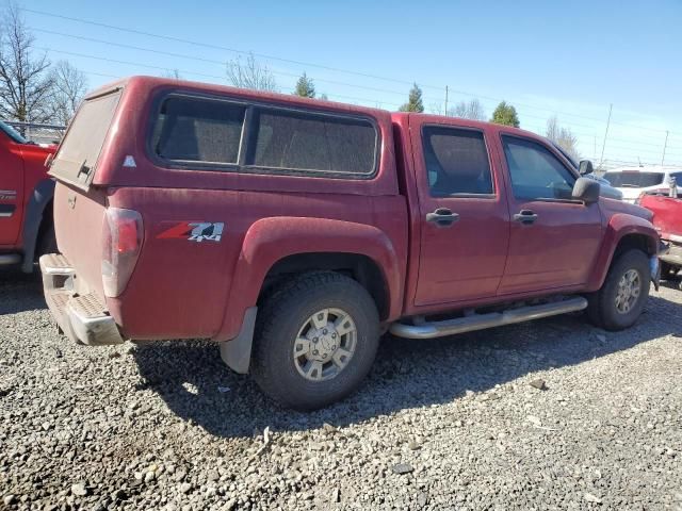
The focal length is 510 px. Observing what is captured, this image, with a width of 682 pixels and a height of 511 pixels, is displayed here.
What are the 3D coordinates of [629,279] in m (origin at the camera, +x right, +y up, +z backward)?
(2.95, -0.25, -5.21)

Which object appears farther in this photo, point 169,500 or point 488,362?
point 488,362

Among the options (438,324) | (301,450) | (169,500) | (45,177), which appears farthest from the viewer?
(45,177)

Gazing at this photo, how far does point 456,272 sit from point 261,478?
2011mm

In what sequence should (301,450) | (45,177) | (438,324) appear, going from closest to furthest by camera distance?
(301,450)
(438,324)
(45,177)

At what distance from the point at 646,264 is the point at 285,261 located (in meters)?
4.15

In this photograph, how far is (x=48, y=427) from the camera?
9.41ft

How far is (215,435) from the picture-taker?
9.61 ft

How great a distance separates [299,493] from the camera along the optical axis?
2502 mm

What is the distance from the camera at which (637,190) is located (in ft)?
45.6

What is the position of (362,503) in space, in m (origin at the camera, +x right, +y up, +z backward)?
(0.11, -1.20, -2.46)

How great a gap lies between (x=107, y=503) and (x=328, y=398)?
4.60 ft

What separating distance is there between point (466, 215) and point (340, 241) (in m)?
1.13

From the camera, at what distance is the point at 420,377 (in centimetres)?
387

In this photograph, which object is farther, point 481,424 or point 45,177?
point 45,177

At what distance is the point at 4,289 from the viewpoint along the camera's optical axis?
18.2 ft

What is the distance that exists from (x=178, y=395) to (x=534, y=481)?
2204mm

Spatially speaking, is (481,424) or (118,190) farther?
(481,424)

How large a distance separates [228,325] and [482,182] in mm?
2289

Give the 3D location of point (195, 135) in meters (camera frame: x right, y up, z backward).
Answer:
(-0.81, 0.67, -2.83)

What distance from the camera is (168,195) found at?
263 centimetres

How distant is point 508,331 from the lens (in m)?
5.05

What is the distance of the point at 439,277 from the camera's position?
3697 mm
